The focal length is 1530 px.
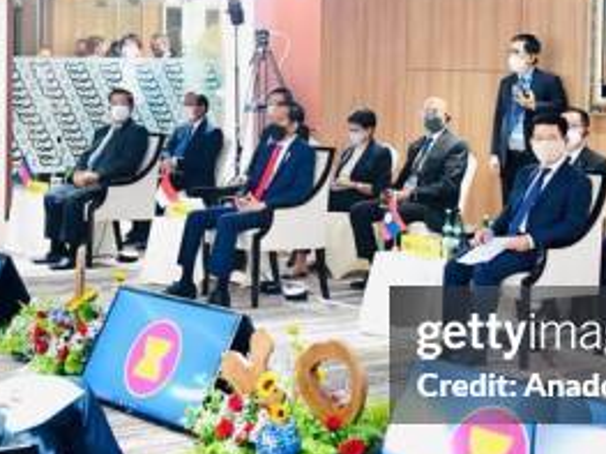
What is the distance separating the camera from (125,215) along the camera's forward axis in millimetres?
12778

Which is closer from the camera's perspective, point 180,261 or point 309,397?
point 309,397

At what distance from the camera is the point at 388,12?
1395 cm

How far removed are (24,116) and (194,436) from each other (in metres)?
9.66

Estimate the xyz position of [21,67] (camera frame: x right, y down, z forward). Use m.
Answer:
(-2.93, -1.66, 15.87)

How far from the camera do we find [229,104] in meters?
17.1

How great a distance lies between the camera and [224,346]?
676 centimetres

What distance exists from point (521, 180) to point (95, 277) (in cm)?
420

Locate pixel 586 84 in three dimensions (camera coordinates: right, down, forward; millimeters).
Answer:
(2238, -1130, 12163)

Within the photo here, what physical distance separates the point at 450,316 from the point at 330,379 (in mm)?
1325

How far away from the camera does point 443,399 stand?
553 centimetres

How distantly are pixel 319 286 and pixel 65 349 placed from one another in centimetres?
425

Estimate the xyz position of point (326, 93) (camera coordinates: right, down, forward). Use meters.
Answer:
(0.22, -1.27, 14.62)

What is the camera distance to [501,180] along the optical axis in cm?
1250

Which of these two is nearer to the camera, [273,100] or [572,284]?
[572,284]

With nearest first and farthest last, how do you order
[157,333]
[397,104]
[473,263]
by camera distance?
[157,333], [473,263], [397,104]

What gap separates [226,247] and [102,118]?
619 centimetres

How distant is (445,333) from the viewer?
30.2 ft

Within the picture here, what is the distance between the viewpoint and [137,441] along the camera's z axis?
692cm

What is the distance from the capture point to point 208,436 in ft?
21.9

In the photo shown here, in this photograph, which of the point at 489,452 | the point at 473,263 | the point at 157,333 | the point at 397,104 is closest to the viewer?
the point at 489,452

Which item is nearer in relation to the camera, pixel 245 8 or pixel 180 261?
pixel 180 261

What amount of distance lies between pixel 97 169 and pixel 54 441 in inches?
344
